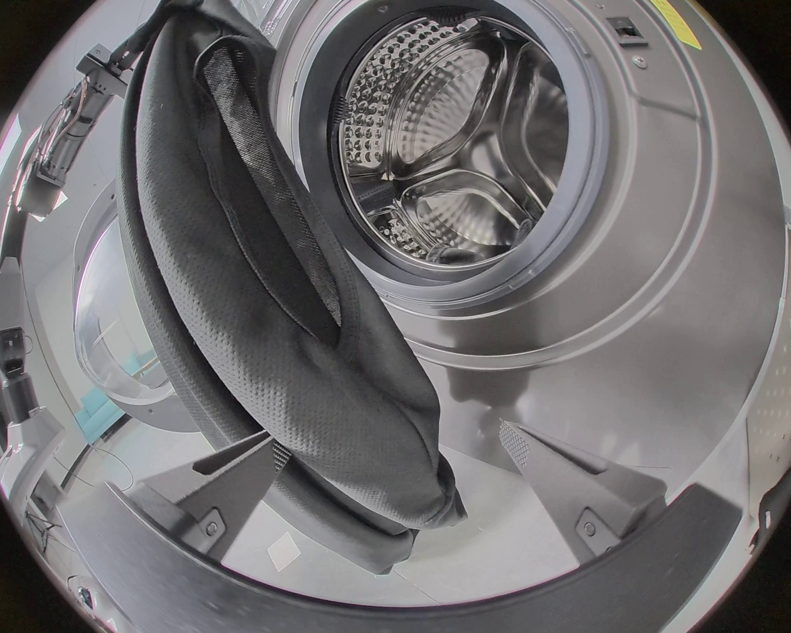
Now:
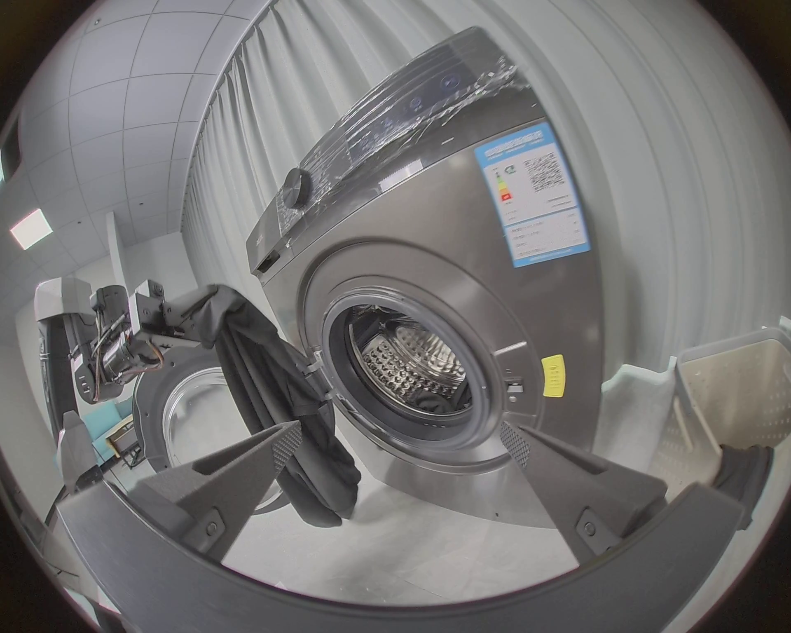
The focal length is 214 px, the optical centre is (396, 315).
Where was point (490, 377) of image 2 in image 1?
moved
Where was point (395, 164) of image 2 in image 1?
out of view
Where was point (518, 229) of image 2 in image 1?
out of view
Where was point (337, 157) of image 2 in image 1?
out of view
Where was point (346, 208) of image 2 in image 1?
out of view
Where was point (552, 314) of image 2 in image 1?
out of view
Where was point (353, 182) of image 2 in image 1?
out of view
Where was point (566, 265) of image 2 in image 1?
out of view
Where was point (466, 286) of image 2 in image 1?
out of view
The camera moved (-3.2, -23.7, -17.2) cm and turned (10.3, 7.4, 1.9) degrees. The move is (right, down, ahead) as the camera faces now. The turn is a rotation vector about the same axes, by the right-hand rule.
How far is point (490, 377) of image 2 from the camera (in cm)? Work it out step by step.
In image 1: it moved, so can't triangulate
Depth ≈ 23.7 cm
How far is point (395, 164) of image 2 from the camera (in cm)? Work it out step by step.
In image 1: out of view, so can't triangulate
Depth ≈ 18.4 cm
